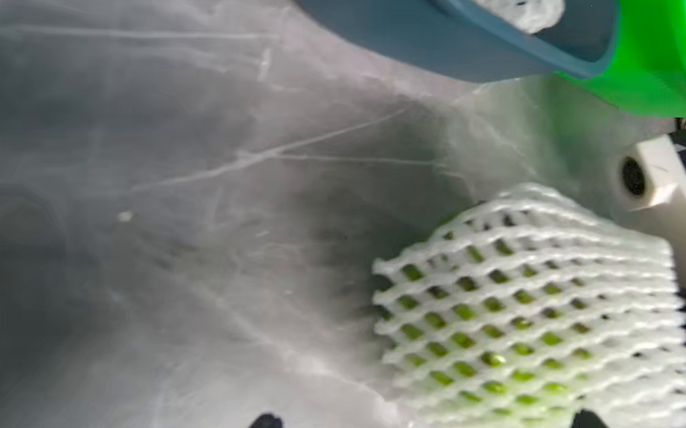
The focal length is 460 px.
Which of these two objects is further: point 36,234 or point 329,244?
point 329,244

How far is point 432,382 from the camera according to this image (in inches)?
5.70

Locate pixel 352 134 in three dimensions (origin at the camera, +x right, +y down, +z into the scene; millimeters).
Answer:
(5, -29, 177)

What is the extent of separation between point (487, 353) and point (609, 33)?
0.486ft

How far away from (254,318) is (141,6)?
0.09 m

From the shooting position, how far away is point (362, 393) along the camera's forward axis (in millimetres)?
176

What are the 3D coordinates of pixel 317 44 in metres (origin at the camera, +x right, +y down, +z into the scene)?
(-0.008, -0.058, 0.168)

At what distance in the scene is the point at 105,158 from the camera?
13.0 centimetres

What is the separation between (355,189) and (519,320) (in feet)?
0.25

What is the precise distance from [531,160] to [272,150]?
16.7 centimetres

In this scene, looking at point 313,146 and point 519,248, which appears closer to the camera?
point 519,248

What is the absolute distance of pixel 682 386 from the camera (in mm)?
121

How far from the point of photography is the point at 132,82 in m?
0.13

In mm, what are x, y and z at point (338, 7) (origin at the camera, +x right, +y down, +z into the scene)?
(-1, -63, 148)

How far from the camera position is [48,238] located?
124mm

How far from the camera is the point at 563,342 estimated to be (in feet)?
0.41

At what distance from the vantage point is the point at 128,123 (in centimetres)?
13.3

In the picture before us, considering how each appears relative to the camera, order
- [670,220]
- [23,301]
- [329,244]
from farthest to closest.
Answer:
1. [670,220]
2. [329,244]
3. [23,301]

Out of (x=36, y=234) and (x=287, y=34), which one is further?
(x=287, y=34)

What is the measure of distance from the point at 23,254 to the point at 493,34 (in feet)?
0.42

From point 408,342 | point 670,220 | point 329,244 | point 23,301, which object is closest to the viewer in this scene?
point 23,301

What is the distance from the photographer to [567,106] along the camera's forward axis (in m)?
0.29

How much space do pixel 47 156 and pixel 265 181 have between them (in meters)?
0.05
